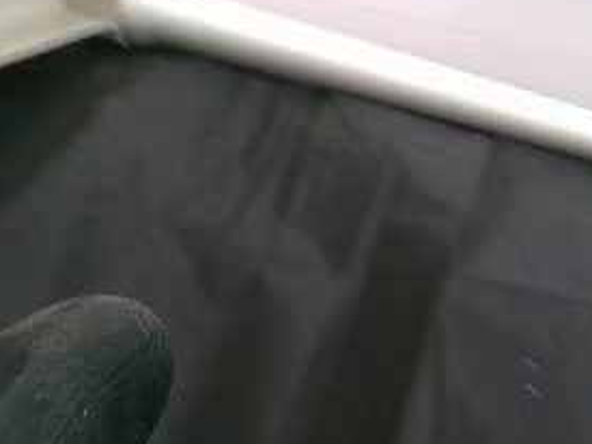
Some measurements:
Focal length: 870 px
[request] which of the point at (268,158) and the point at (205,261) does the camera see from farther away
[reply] The point at (268,158).
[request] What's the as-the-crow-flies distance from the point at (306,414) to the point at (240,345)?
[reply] Approximately 3.5 cm.
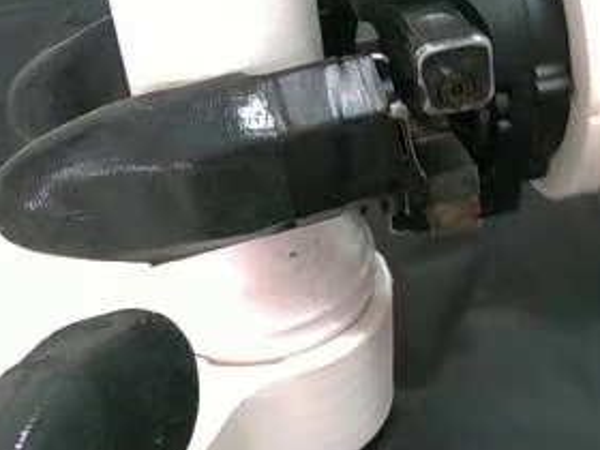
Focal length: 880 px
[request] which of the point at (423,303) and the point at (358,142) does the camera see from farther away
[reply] The point at (423,303).
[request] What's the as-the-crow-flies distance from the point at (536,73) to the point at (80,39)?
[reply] Approximately 9.3 cm.
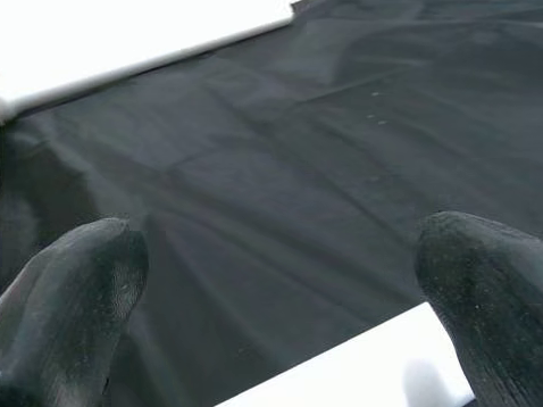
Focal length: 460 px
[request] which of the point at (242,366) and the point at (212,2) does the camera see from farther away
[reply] The point at (212,2).
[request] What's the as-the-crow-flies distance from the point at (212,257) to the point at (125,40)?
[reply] Approximately 43.6 cm.
